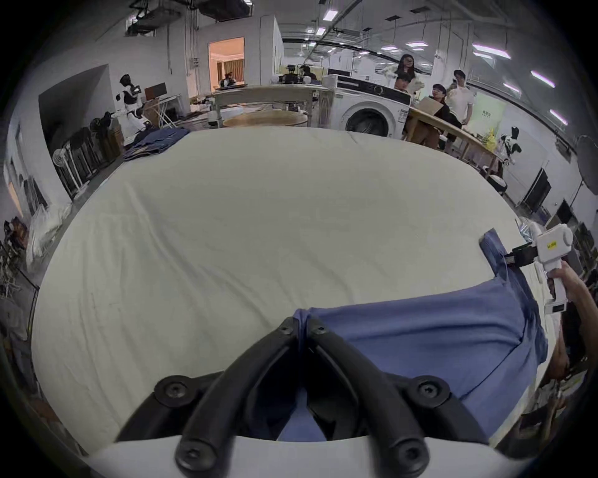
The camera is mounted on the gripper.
Which is farther away in this picture, the spot at 278,123 or the spot at 266,245? Use a full sentence. -> Of the spot at 278,123 and the spot at 266,245, the one sitting further away is the spot at 278,123.
Is the spot at 410,239 in excess of 14 inches from the lens? Write 1 for yes and 0 for no. -> 0
Is the spot at 215,229 less than 6 inches from the camera? Write 1 for yes and 0 for no. -> 0
How much distance lies between the spot at 215,229 and the spot at 407,238, point to point, in inches? Use a full sentence. -> The actual distance between the spot at 215,229 and the spot at 407,238 is close to 12.6 inches.
what depth is the spot at 407,238 at
Answer in inches. Use a full sentence. -> The spot at 407,238 sits 10.7 inches from the camera.
I need the actual distance from the spot at 229,335 to the spot at 278,123, not the on-screen one. Answer in inches. Use a full sentence. -> The spot at 278,123 lies at a distance from the spot at 229,335 of about 56.5 inches.
